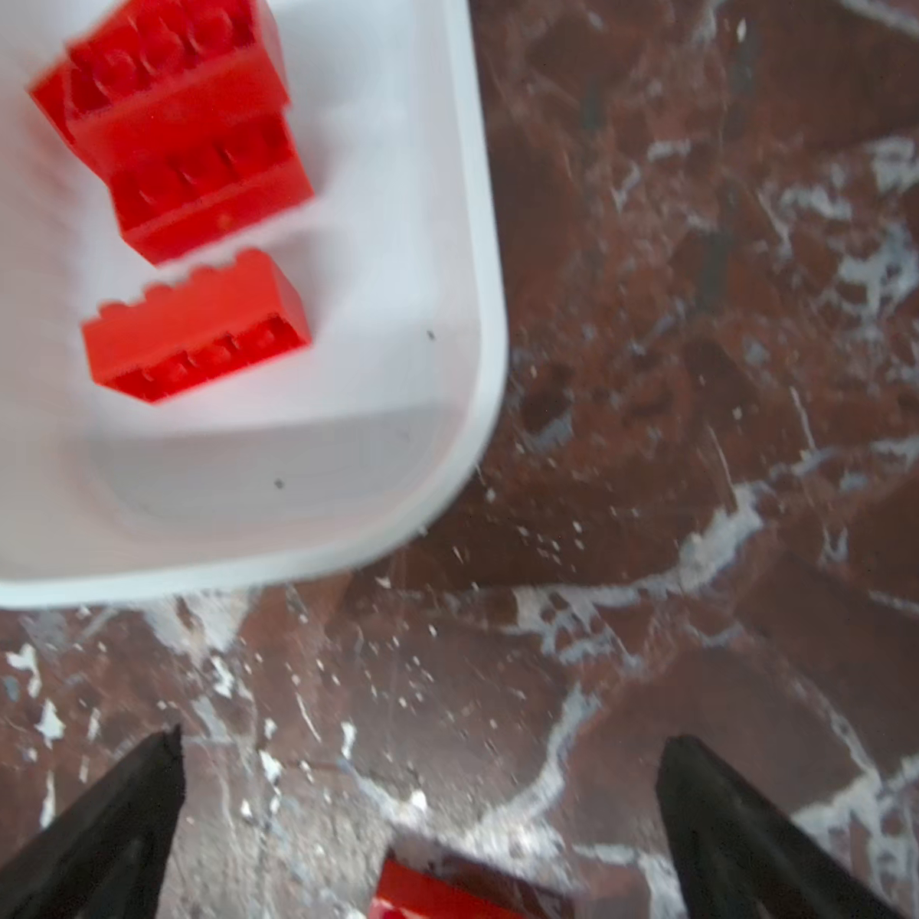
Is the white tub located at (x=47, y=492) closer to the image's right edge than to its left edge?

no

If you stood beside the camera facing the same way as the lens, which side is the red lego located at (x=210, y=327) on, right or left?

left

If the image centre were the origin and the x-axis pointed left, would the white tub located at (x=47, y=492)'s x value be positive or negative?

positive

